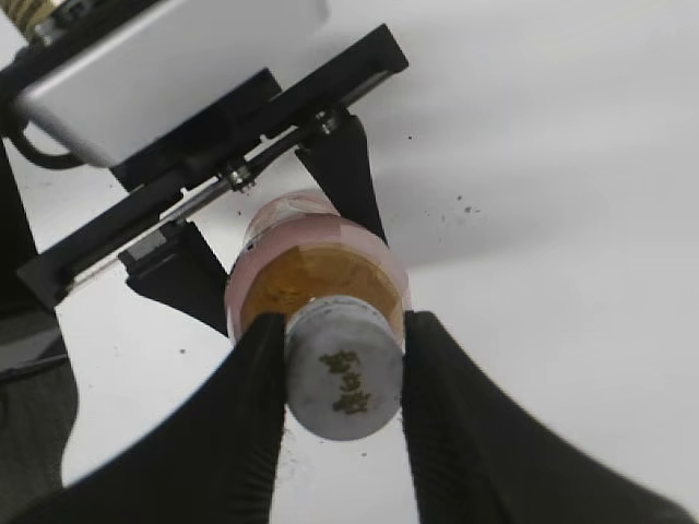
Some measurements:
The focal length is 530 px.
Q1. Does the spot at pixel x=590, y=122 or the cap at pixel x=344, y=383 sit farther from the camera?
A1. spot at pixel x=590, y=122

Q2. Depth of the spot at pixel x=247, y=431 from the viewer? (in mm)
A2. 78

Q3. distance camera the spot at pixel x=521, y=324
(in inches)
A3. 14.2

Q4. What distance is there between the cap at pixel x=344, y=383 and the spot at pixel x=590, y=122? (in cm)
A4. 29.5

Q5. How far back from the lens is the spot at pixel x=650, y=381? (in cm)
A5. 37.8

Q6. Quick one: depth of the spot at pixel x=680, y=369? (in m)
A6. 0.380

